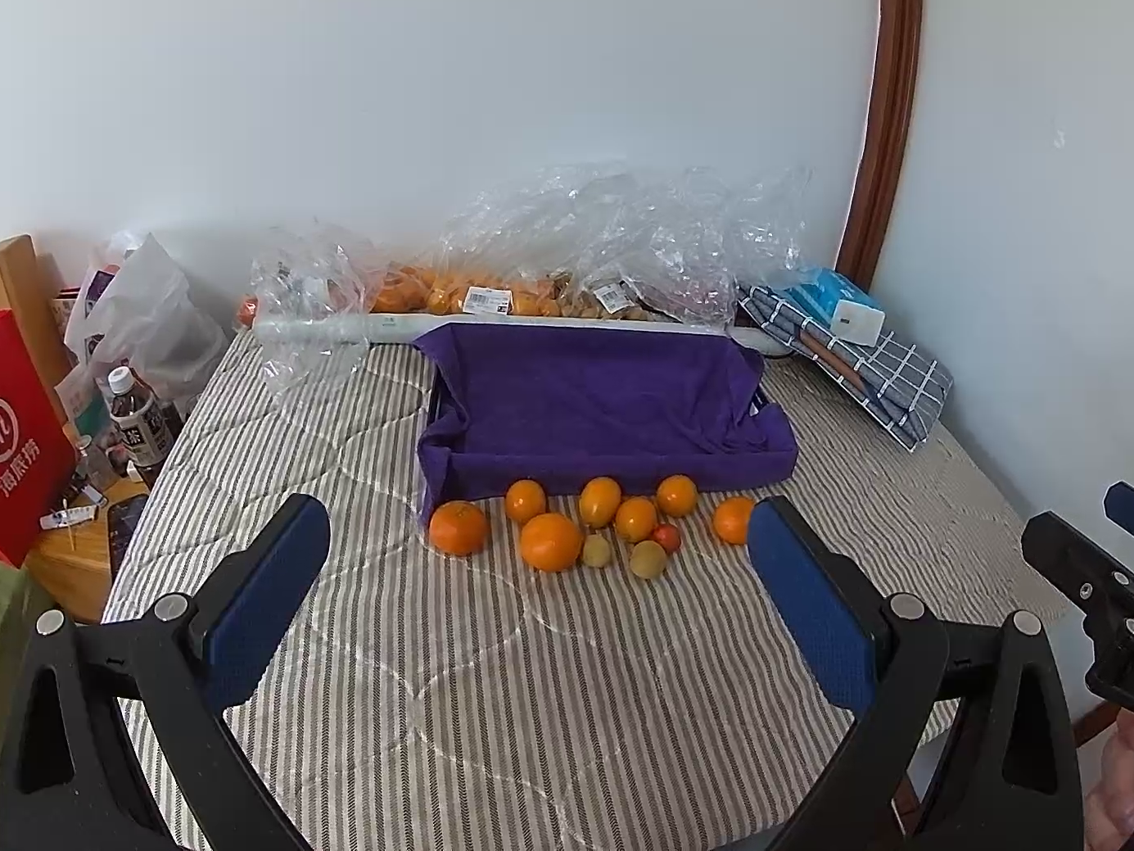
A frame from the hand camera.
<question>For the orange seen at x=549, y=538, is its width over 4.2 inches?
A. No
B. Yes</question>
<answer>A. No</answer>
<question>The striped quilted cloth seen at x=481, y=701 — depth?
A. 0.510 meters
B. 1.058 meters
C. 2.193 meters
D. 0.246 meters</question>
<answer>D. 0.246 meters</answer>
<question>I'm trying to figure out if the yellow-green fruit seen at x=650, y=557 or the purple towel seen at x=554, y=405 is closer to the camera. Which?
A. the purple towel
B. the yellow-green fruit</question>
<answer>B. the yellow-green fruit</answer>
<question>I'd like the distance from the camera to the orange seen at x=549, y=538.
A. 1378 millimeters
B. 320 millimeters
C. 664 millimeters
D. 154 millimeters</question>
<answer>B. 320 millimeters</answer>
